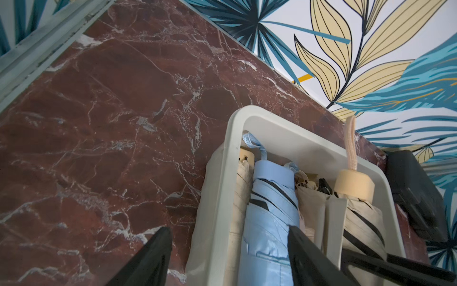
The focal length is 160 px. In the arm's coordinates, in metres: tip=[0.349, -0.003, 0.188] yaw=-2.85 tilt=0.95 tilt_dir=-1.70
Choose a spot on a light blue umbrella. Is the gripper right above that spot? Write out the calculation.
Light blue umbrella: pixel (269, 210)
Where the gripper would land: (207, 228)
Gap right in the image ≈ 0.070 m
Gap up in the image ≈ 0.011 m
Image right, in the arm's axes = (cos(yaw), sin(yaw)) = (cos(-2.85), sin(-2.85)) = (-0.958, -0.287)
Image up, in the arm's axes = (-sin(yaw), cos(yaw)) = (0.287, -0.958)
Move = gap right × image right + gap up × image up = 0.070 × (-0.958, -0.287) + 0.011 × (0.287, -0.958) = (-0.064, -0.031) m
Target = tip + move = (0.349, -0.003) + (-0.064, -0.031) = (0.285, -0.034) m
Distance to move = √((-0.064)² + (-0.031)²) = 0.071 m
Lined up (within 0.02 m)? 0.071 ≥ 0.02, so no
